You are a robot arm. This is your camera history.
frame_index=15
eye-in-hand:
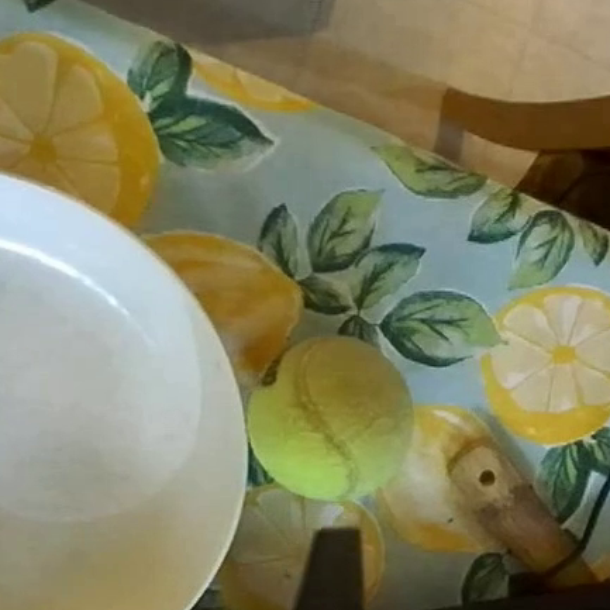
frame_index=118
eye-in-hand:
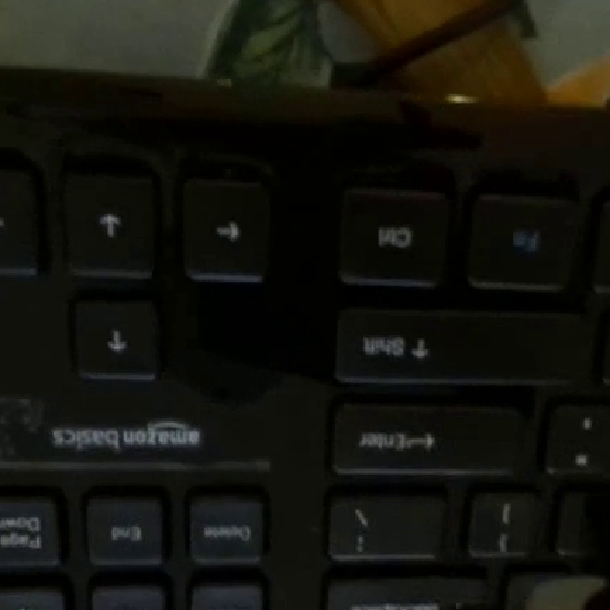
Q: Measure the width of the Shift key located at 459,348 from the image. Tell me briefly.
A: Edge to edge, the Shift key located at 459,348 spans 0.014 m.
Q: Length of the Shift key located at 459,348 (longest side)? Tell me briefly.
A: Lengthwise, the Shift key located at 459,348 comes in at around 0.048 m.
